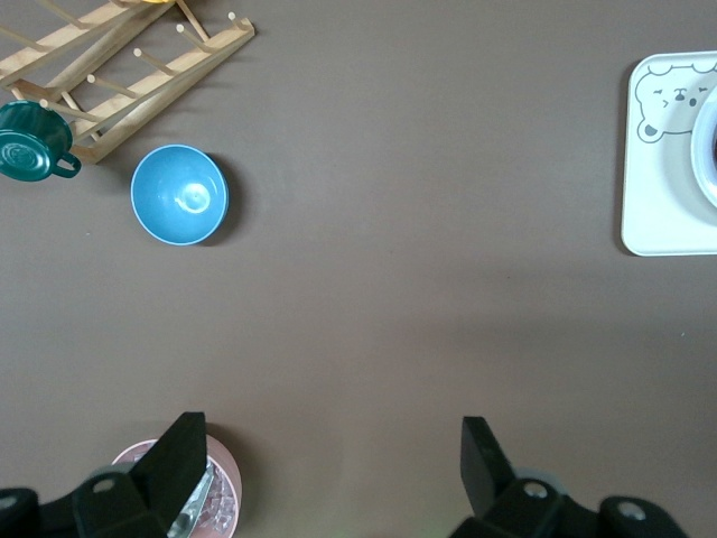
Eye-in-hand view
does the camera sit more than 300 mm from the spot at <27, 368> Yes
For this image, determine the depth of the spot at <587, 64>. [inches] Approximately 22.9 in
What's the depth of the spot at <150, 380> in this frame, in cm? Approximately 67.9 cm
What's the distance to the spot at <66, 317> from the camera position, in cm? Approximately 67.3 cm
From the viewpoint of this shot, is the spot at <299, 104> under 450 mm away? No
